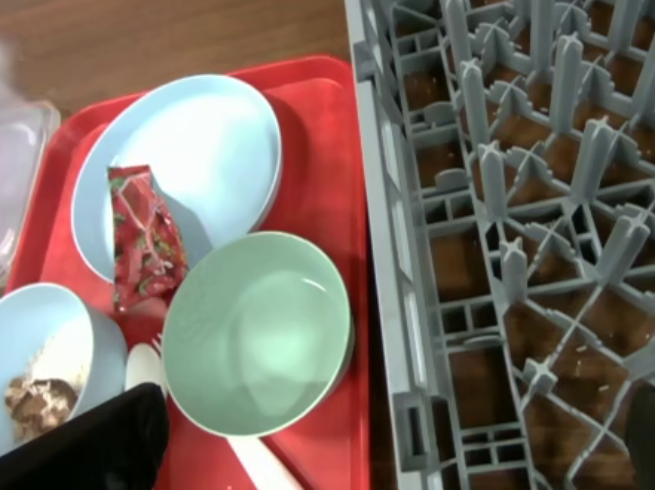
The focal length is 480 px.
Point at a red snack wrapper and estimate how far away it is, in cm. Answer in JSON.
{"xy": [143, 241], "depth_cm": 34.3}
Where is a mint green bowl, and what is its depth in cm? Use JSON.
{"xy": [256, 330], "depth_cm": 32.4}
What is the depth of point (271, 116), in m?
0.367
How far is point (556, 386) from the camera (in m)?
0.272
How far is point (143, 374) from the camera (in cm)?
32.2
